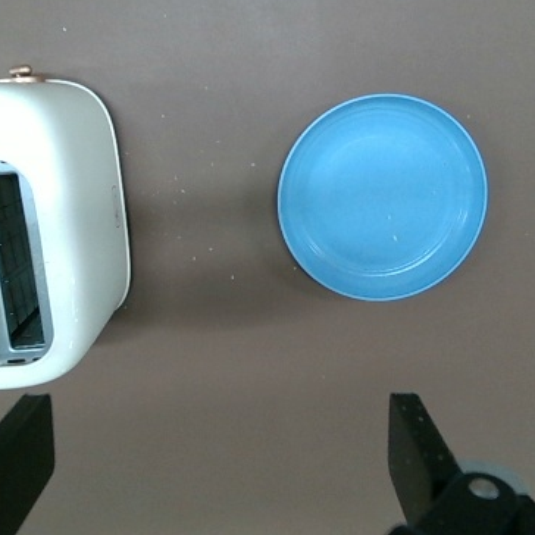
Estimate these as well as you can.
Question: Before I do anything, I need to know how wide the blue plate is. (Unit: centimeters) Number only.
Answer: 19.8

Question: Guess how far the blue plate is from the lens. (Unit: centimeters) Number only.
Answer: 55.0

